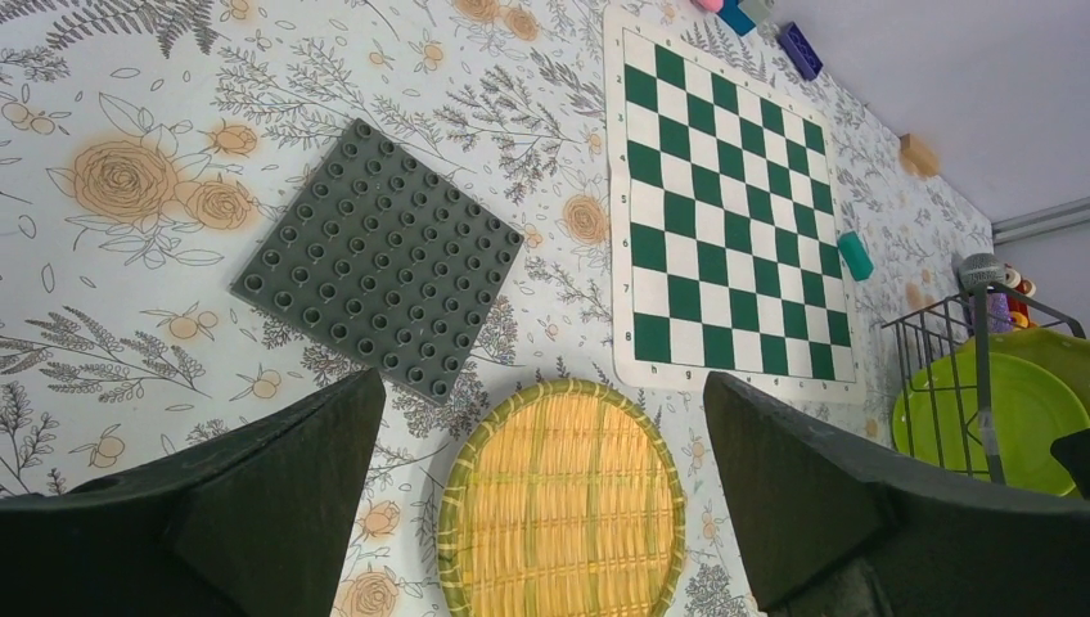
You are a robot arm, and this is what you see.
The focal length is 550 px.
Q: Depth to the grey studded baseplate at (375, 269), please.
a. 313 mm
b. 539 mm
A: a. 313 mm
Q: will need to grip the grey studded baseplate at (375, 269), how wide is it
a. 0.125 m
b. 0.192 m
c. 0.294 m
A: a. 0.125 m
